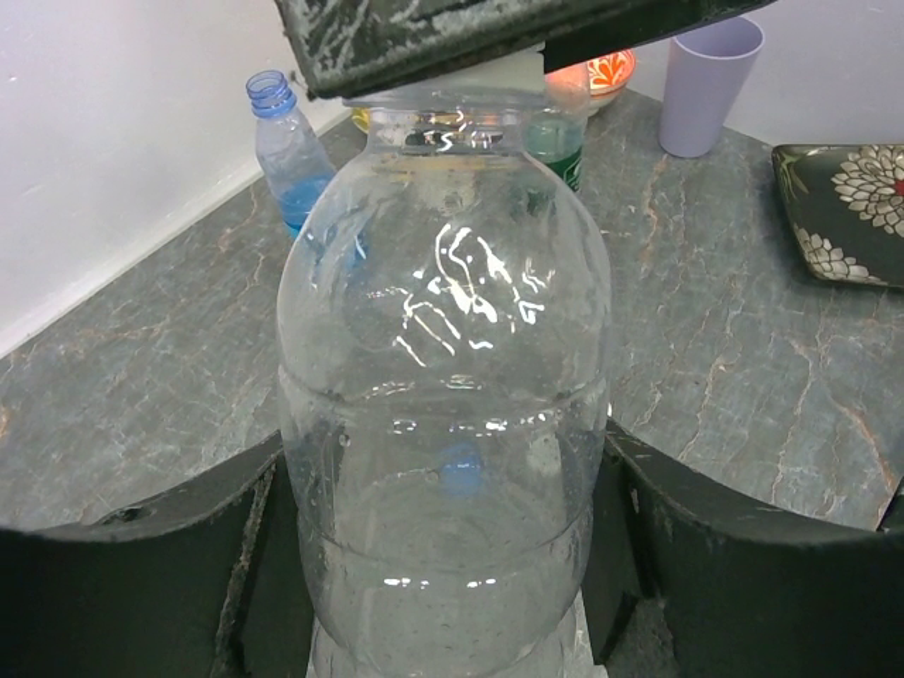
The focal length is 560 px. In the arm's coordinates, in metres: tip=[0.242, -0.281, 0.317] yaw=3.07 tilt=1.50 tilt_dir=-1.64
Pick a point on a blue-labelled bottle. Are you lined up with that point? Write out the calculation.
Blue-labelled bottle: pixel (284, 149)
Going straight down, the gripper lands at: (454, 410)
Gap right in the picture ~ -0.141 m
Gap up in the picture ~ 0.293 m
Picture right, in the arm's axes = (cos(yaw), sin(yaw)) = (cos(3.07), sin(3.07)) = (-0.997, 0.072)
Picture up, in the arm's axes = (-sin(yaw), cos(yaw)) = (-0.072, -0.997)
Move = gap right * picture right + gap up * picture up = -0.141 * (-0.997, 0.072) + 0.293 * (-0.072, -0.997) = (0.119, -0.302) m
Goal = tip + move = (0.242, -0.281) + (0.119, -0.302) = (0.361, -0.583) m
Length of the move = sqrt(0.119**2 + (-0.302)**2) = 0.325 m
Lined up (within 0.02 m)? 0.325 >= 0.02, so no
